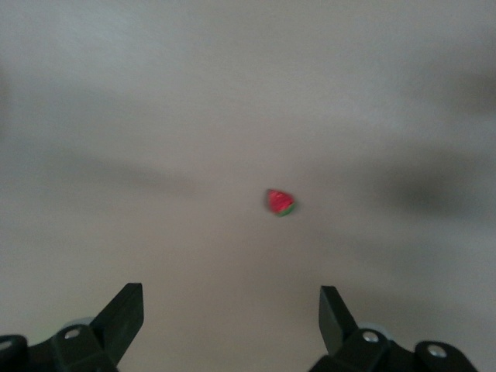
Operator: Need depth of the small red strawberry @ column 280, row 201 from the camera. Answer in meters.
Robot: 0.402
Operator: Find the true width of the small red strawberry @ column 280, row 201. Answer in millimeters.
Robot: 40
